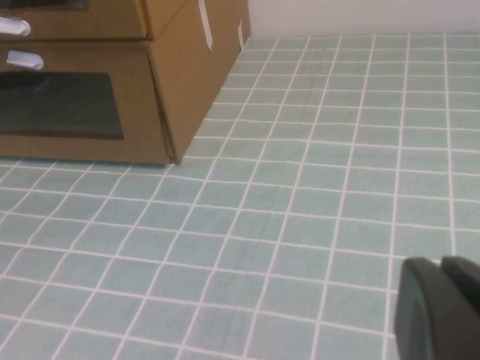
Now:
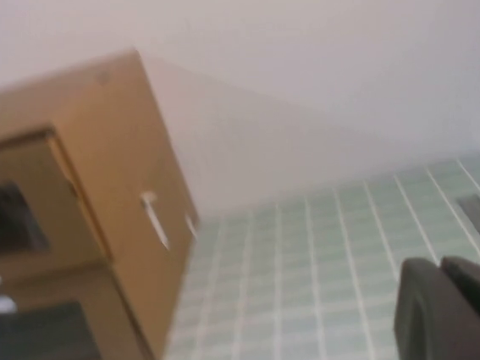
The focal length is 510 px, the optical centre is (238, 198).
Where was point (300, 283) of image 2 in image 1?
[341, 118]
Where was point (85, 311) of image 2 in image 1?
[117, 85]
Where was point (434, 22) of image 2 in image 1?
out of view
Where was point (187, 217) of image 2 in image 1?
[241, 27]
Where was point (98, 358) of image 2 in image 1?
[120, 136]
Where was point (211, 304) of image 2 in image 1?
[244, 118]
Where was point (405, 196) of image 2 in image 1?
out of view
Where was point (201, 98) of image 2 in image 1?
out of view
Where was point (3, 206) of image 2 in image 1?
out of view
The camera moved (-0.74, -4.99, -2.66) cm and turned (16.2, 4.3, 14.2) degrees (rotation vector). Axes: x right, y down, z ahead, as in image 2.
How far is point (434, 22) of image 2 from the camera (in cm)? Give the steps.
Match in image 1: out of view, so can't triangulate
Depth by eye ≈ 72.6 cm
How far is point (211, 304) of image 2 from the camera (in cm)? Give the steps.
Match in image 1: (244, 118)
Lens distortion: small
Without the rotation = (244, 118) rotated by (-16.2, -4.3, -14.2) degrees = (204, 268)
Parallax in y = 268 - 304 = -36 px
Pixels from centre = 268 - 198 = 70 px
Depth = (focal length * move down - pixels from centre * move ahead) / parallax = (510 * (-4.99) - 70 * (-2.66)) / (-36) = (-2544.9 - (-186.2)) / (-36) = -2358.7 / (-36) = 65.5 cm
